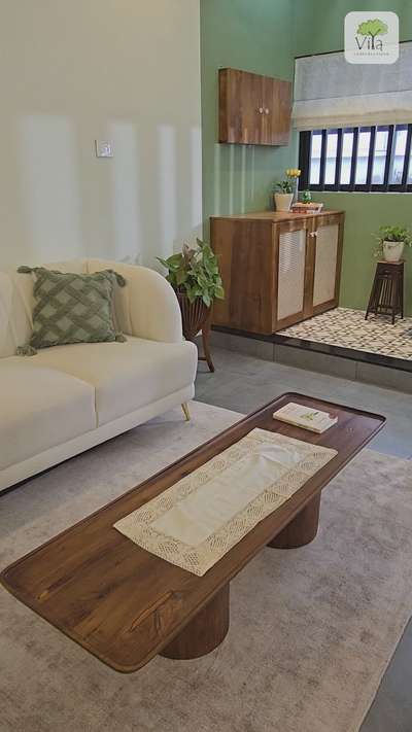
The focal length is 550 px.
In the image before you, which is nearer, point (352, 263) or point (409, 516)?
point (409, 516)

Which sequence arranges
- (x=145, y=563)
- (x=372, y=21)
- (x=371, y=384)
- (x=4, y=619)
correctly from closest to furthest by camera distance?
(x=145, y=563), (x=4, y=619), (x=371, y=384), (x=372, y=21)

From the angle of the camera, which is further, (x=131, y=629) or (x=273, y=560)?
(x=273, y=560)

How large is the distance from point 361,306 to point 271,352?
4.71 ft

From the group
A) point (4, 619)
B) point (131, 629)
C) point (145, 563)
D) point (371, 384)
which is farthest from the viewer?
point (371, 384)

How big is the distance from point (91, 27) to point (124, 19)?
0.28 m

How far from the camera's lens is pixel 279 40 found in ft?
15.0

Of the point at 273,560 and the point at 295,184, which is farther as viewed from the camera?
the point at 295,184

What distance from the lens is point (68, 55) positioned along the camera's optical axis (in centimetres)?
302

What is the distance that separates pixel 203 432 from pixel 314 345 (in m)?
1.43

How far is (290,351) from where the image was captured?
399 centimetres

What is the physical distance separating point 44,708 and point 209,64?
4025mm

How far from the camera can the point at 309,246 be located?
4.51m

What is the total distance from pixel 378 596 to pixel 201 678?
2.13 feet

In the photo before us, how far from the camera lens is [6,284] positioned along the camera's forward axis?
281cm

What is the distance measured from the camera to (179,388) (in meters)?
2.91

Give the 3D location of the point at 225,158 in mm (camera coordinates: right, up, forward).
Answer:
(151, 1646, 4324)

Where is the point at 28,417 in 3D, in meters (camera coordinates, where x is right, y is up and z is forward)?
(-0.70, -0.20, 2.17)

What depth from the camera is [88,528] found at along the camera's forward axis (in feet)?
4.90

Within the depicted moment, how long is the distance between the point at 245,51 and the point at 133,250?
1.92 meters

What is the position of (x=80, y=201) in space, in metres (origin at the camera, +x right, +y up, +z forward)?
(-0.75, 0.99, 3.28)

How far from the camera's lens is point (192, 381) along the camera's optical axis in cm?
298

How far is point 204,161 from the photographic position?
4.14m
